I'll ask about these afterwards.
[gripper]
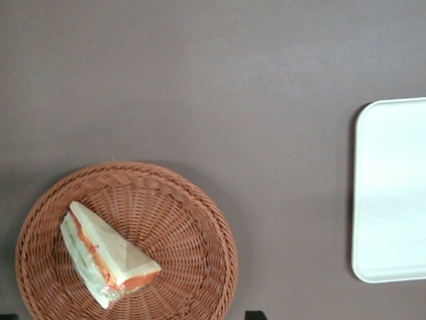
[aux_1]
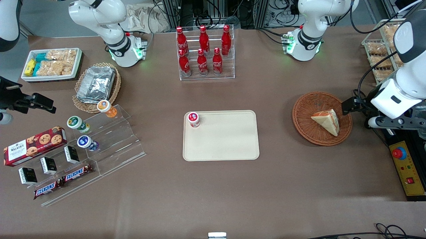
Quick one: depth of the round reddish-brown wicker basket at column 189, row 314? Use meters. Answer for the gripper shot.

Around 0.536 m

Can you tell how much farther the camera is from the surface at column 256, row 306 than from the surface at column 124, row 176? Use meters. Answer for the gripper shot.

Around 0.089 m

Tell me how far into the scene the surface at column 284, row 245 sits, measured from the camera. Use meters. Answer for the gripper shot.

Around 0.562 m

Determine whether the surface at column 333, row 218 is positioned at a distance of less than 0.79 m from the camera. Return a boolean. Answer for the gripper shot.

True

